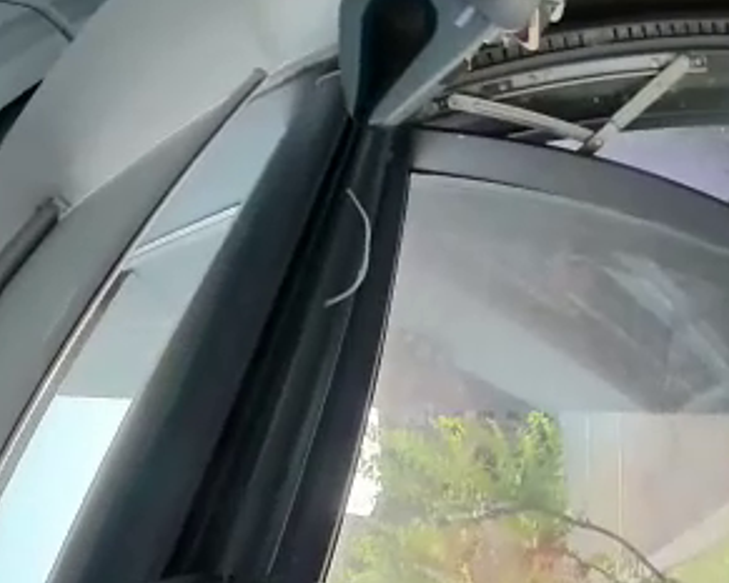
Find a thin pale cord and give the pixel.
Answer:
[367,241]

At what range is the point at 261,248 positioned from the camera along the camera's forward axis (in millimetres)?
224

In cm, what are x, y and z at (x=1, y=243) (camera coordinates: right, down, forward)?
(-70.9, -14.6, 55.7)

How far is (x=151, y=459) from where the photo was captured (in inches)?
5.19

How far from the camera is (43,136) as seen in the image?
1.828 feet

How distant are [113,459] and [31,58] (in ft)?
4.220

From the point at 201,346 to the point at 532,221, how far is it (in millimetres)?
387

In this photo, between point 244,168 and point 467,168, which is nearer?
point 467,168

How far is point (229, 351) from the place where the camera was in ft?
0.577

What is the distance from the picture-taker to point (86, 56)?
45.6 cm

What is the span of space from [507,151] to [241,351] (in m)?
0.385

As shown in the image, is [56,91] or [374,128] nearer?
[374,128]

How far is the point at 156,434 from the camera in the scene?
139mm

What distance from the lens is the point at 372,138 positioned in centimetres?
34.3

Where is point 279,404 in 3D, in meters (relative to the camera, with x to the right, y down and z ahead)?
(-0.038, 0.051, 0.166)

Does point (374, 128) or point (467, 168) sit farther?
point (467, 168)

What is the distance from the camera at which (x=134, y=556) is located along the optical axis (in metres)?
0.105

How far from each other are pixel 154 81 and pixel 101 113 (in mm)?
129

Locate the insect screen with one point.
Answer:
(569, 324)
